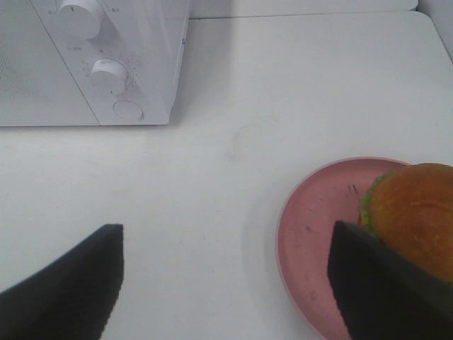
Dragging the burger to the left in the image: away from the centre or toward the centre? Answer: Toward the centre
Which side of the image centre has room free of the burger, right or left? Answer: Left
